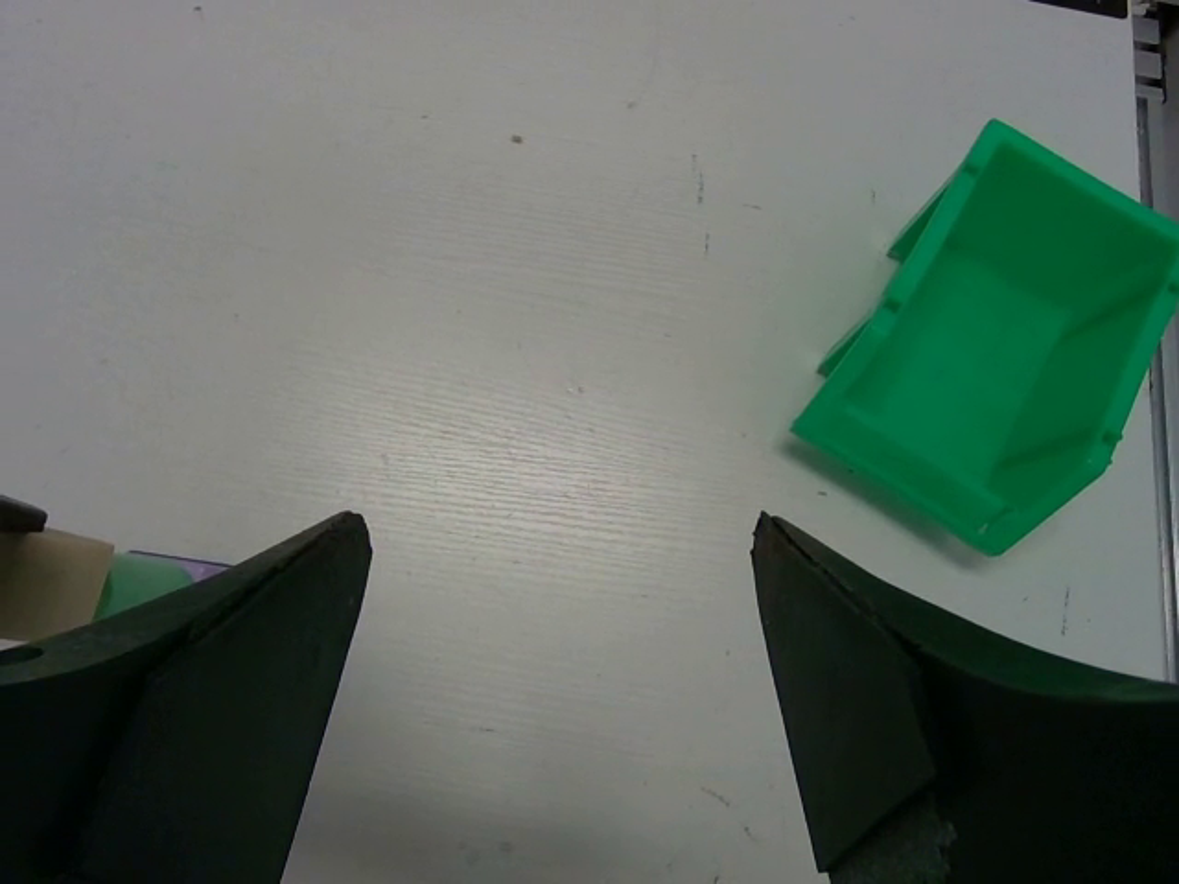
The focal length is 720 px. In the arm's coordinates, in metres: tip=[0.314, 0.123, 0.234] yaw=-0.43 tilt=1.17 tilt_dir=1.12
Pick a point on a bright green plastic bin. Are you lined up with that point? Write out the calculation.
Bright green plastic bin: pixel (980, 395)
Going straight down, the gripper lands at: (550, 608)
Gap right in the picture ≈ 0.241 m
Gap up in the picture ≈ 0.120 m
Picture right, in the arm's axes = (cos(yaw), sin(yaw)) = (cos(-0.43), sin(-0.43)) = (0.909, -0.417)
Picture up, in the arm's axes = (-sin(yaw), cos(yaw)) = (0.417, 0.909)
Move = gap right × picture right + gap up × picture up = 0.241 × (0.909, -0.417) + 0.120 × (0.417, 0.909) = (0.269, 0.009) m
New position = tip + move = (0.314, 0.123) + (0.269, 0.009) = (0.583, 0.132) m
Distance to move = √(0.269² + 0.009²) = 0.269 m
Lined up (within 0.02 m)? 0.269 ≥ 0.02, so no
